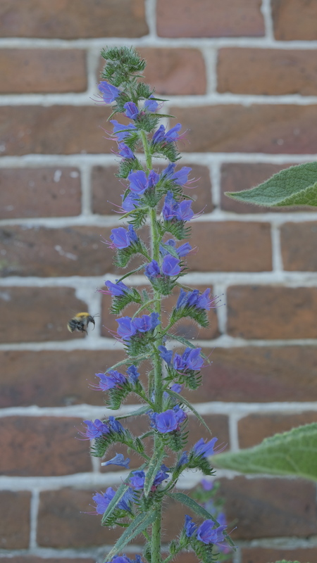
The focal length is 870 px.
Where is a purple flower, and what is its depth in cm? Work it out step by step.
Pixel: (167, 421)
Endpoints: (151, 424), (186, 416)
Apparent size = sqrt((186 - 151)**2 + (424 - 416)**2) = 36 px
Physical size ~ 2.0 cm
Depth = focal length * physical size / apparent size = 870 * 2.0 / 36 = 48.3 cm
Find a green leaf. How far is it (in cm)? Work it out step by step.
Pixel: (197, 510)
Endpoints: (168, 492), (234, 544)
Apparent size = sqrt((234 - 168)**2 + (544 - 492)**2) = 84 px
Physical size ~ 4.8 cm
Depth = focal length * physical size / apparent size = 870 * 4.8 / 84 = 49.7 cm
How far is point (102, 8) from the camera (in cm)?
82.3
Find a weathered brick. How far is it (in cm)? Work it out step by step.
Pixel: (115, 189)
Endpoints: (93, 189), (210, 189)
Apparent size = 210 - 93 = 117 px
Physical size ~ 10.9 cm
Depth = focal length * physical size / apparent size = 870 * 10.9 / 117 = 81.1 cm
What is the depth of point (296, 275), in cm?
81.3
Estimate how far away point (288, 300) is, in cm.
81.4
